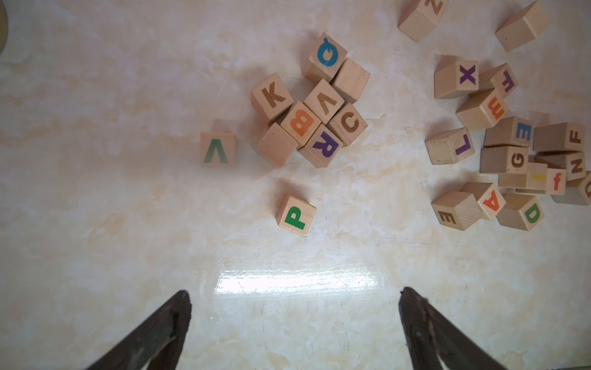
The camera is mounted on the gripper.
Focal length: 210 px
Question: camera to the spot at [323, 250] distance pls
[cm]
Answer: 23.3 cm.

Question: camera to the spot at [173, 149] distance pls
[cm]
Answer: 20.5 cm.

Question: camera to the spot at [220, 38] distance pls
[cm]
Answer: 21.0 cm.

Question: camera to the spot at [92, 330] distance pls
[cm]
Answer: 19.7 cm.

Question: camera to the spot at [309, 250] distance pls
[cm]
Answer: 23.0 cm.

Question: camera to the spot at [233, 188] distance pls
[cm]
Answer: 21.5 cm.

